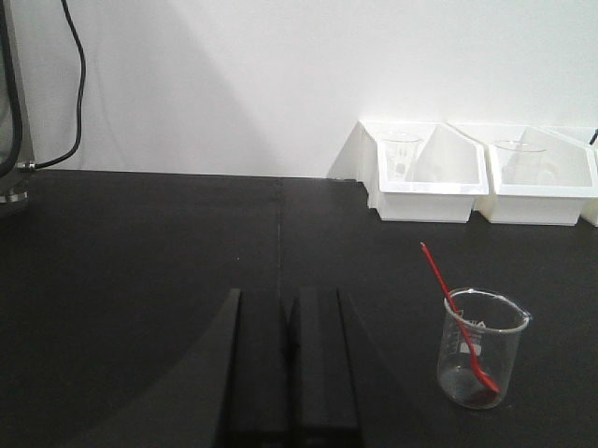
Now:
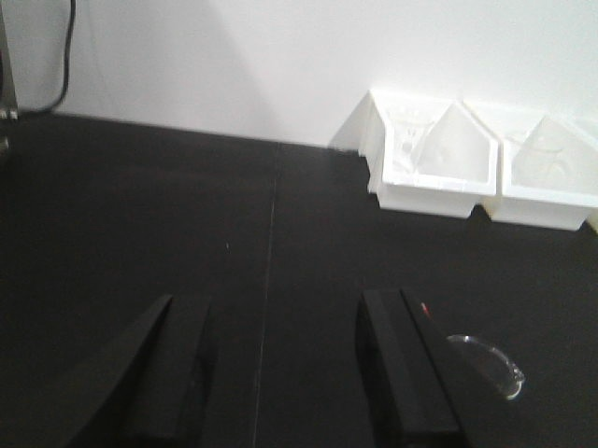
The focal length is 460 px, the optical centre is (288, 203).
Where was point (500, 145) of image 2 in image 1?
[486, 148]
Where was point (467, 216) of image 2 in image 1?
[466, 220]
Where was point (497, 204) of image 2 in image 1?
[493, 206]
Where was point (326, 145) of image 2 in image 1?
[325, 176]
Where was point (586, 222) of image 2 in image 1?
[582, 217]
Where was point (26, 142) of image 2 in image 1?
[43, 193]
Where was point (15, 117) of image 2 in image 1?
[33, 166]
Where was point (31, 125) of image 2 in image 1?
[48, 180]
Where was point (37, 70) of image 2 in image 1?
[52, 131]
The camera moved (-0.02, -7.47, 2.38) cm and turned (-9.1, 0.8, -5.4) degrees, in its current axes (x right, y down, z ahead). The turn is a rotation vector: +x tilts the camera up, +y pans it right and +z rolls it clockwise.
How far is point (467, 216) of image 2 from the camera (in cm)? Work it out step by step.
Match in image 1: (466, 220)
Lens distortion: small
With the camera's turn undone = (466, 220) rotated by (9.1, -0.8, 5.4) degrees = (460, 163)
Disparity in y = 163 - 216 = -53 px
Pixels from centre = 163 - 203 = -40 px
Depth = (focal length * move down - pixels from centre * move ahead) / disparity = (460 * (-7.47) - (-40) * 2.38) / (-53) = (-3436.2 - (-95.2)) / (-53) = -3341 / (-53) = 63.0 cm
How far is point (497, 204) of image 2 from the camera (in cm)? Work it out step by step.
Match in image 1: (493, 206)
Lens distortion: small
With the camera's turn undone = (493, 206) rotated by (9.1, -0.8, 5.4) degrees = (489, 152)
Disparity in y = 152 - 204 = -52 px
Pixels from centre = 152 - 203 = -51 px
Depth = (focal length * move down - pixels from centre * move ahead) / disparity = (460 * (-7.47) - (-51) * 2.38) / (-52) = (-3436.2 - (-121.38)) / (-52) = -3314.82 / (-52) = 63.7 cm
